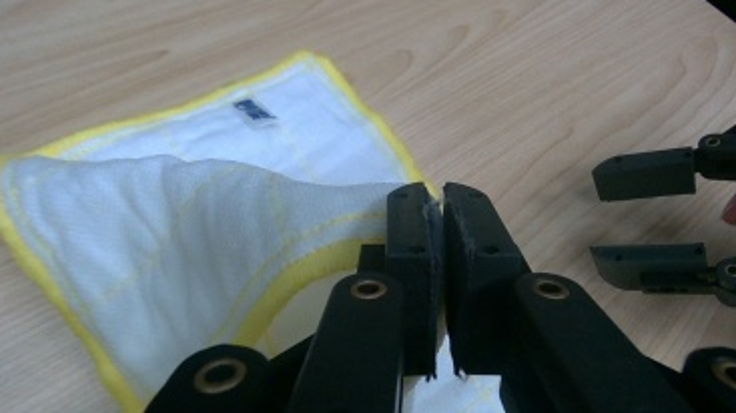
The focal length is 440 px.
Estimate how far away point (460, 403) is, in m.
0.167
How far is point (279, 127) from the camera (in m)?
0.209
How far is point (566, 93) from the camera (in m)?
0.267
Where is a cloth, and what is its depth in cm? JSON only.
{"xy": [169, 245], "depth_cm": 16.3}
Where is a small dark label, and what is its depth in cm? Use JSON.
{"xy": [253, 113], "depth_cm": 21.0}
